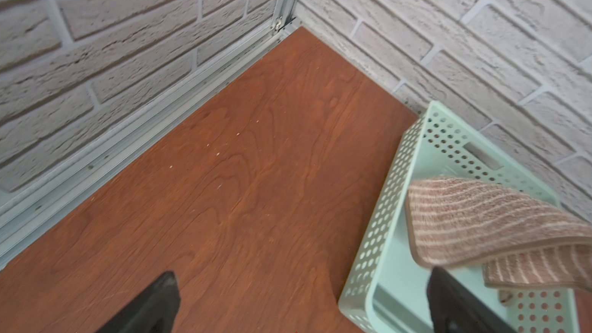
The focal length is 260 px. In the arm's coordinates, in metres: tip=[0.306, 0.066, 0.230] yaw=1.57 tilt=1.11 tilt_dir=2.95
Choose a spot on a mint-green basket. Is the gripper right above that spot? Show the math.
Mint-green basket: pixel (444, 148)
Where the gripper would land: (231, 303)
Error right in the image ≈ 0.339 m
Error up in the image ≈ 0.224 m
Image right, in the arm's axes = (cos(yaw), sin(yaw)) = (cos(1.57), sin(1.57)) = (0.001, 1.000)
Image up, in the arm's axes = (-sin(yaw), cos(yaw)) = (-1.000, 0.001)
Move = error right × image right + error up × image up = 0.339 × (0.001, 1.000) + 0.224 × (-1.000, 0.001) = (-0.224, 0.339) m
New position = tip + move = (0.306, 0.066) + (-0.224, 0.339) = (0.082, 0.405) m
Length of the move = √((-0.224)² + 0.339²) = 0.406 m
Lined up (within 0.02 m)? 0.406 ≥ 0.02, so no
